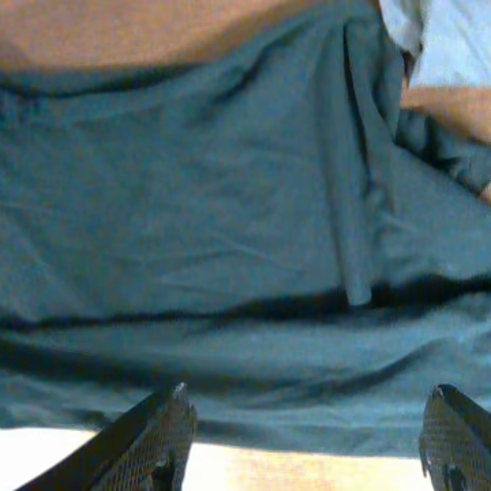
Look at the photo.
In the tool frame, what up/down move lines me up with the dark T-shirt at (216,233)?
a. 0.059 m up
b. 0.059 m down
b

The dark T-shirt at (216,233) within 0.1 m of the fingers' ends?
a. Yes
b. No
b

